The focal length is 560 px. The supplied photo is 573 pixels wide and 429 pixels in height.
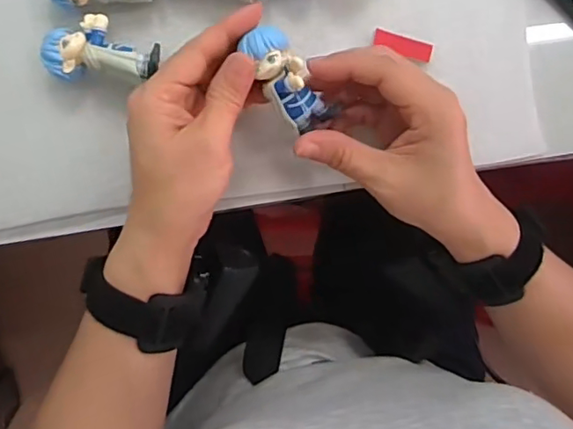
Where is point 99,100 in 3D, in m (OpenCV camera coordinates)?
(-0.110, -0.067, 0.327)

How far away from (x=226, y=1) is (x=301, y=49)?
0.175 ft

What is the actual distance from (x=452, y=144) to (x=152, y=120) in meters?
0.156

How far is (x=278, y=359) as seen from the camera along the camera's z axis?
46.2 centimetres

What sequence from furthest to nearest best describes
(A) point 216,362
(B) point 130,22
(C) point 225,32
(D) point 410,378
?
(A) point 216,362
(D) point 410,378
(B) point 130,22
(C) point 225,32

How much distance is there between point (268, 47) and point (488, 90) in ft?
0.516

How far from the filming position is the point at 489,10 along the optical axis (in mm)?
355

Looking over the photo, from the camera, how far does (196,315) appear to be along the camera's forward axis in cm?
32.8

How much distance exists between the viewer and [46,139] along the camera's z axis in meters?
0.327

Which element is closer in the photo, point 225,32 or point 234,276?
point 225,32

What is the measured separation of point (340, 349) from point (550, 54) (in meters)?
0.275

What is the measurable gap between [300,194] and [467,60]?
0.138 meters

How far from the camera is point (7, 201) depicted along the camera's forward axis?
32.1 centimetres

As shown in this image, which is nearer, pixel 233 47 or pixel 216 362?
pixel 233 47

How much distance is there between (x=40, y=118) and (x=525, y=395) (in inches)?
12.70

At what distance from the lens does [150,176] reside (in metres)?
0.279

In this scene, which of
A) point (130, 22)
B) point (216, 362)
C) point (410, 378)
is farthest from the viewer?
point (216, 362)

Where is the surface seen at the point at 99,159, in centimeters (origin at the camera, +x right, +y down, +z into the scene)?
(-11.0, -3.3, 33.0)

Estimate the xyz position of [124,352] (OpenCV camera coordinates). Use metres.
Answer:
(-0.089, 0.076, 0.306)

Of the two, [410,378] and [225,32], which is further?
[410,378]

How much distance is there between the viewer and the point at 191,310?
1.059 ft

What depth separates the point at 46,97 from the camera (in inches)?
12.77

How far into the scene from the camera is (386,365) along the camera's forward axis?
0.406 m
